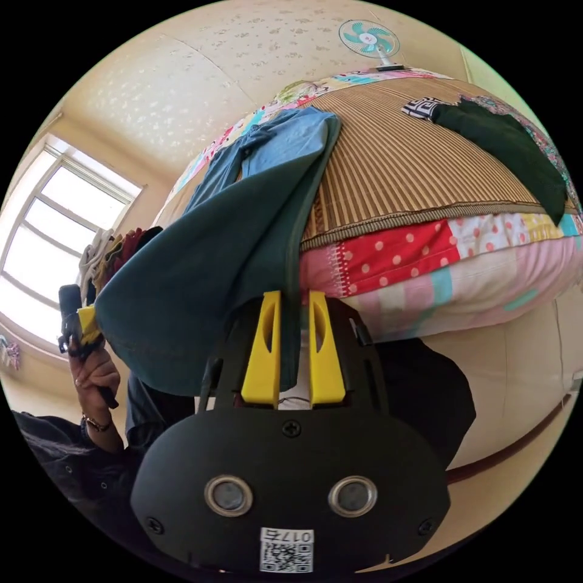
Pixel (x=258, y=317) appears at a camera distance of 9.5 cm.
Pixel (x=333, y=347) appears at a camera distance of 7.9 cm.
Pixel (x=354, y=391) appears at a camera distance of 6.0 cm.
